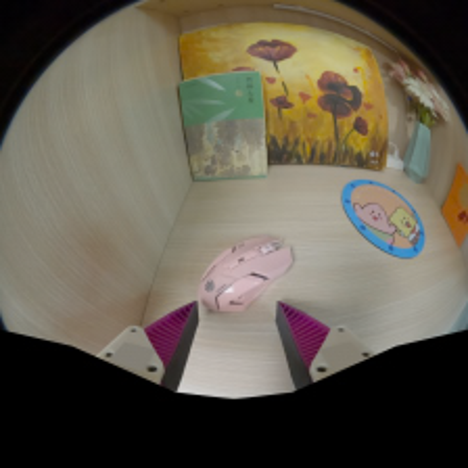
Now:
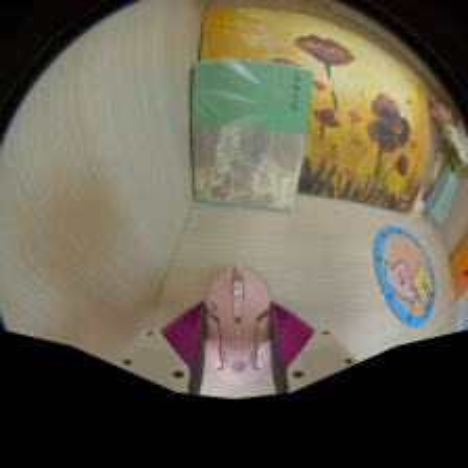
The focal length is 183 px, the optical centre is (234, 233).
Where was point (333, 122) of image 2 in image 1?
[287, 104]
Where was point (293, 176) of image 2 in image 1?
[260, 149]
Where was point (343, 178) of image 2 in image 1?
[307, 146]
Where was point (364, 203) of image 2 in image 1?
[332, 164]
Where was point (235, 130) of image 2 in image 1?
[213, 124]
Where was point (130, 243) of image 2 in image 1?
[147, 192]
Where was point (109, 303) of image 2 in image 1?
[131, 224]
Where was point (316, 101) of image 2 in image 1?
[270, 92]
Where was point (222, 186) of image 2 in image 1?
[211, 165]
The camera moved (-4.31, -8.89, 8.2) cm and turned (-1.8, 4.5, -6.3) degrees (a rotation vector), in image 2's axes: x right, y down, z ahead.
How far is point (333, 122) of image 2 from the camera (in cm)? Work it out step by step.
Match in image 1: (287, 104)
Lens distortion: too large to triangulate
Depth by eye ≈ 22.4 cm
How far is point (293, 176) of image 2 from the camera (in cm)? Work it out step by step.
Match in image 1: (260, 149)
Lens distortion: too large to triangulate
Depth by eye ≈ 25.6 cm
